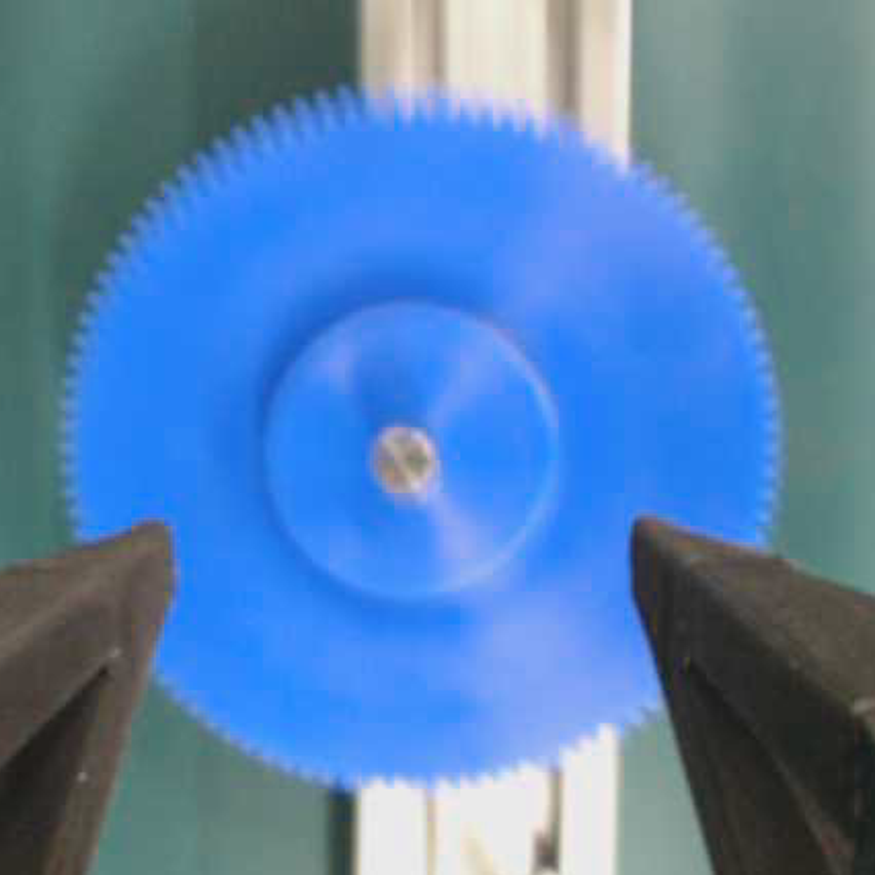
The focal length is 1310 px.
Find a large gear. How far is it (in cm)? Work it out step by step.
Pixel: (407, 348)
Opposite edges: (219, 730), (598, 150)
Span in the image = sqrt((598 - 219)**2 + (730 - 150)**2) = 693 px
Actual span ~ 14.7 cm
Distance = focal length * actual span / span in the image = 1310 * 14.7 / 693 = 27.8 cm
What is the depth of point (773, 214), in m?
0.322
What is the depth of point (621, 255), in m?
0.269
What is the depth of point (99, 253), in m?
0.324
